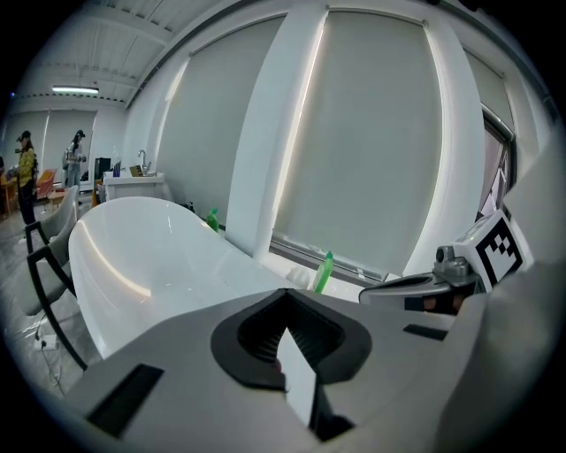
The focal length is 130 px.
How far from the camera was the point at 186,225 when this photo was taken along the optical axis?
2.273 ft

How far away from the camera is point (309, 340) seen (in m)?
0.07

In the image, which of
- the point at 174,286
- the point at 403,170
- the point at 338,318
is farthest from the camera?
the point at 174,286

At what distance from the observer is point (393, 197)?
0.51m

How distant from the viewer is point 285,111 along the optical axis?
1.586 ft

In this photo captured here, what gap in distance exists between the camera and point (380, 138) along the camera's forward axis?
18.75 inches

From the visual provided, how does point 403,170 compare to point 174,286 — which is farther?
point 174,286

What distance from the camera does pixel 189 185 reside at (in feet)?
3.17

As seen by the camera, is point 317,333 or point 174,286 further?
point 174,286

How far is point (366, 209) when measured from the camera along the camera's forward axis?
1.863 ft

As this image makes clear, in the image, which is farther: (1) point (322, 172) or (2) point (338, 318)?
(1) point (322, 172)

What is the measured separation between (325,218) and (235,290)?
0.57 meters

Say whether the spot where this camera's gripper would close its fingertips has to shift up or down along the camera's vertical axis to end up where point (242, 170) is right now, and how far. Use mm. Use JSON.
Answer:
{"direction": "up", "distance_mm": 304}

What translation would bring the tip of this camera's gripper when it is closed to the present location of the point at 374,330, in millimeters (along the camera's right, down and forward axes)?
(34, -3, -64)

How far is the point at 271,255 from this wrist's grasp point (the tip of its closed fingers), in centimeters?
76.8

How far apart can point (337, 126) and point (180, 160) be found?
4.180 feet

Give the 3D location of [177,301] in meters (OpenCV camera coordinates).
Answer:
(-0.606, 0.438, 0.576)

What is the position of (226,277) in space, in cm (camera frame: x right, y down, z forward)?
(-28.7, 26.7, 61.6)

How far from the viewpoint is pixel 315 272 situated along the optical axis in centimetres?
78.8

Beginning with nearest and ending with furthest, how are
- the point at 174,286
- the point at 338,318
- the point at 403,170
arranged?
the point at 338,318 < the point at 403,170 < the point at 174,286

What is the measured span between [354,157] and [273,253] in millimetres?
729

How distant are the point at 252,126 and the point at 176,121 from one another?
1.19 m

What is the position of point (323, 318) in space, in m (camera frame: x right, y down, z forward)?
(0.022, 0.052, 0.064)

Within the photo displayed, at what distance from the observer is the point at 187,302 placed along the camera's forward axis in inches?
23.62

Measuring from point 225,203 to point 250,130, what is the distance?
51.1 cm

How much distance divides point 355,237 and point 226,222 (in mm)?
660

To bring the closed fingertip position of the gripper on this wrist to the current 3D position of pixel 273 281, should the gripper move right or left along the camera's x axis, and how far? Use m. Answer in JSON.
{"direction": "left", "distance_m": 0.050}
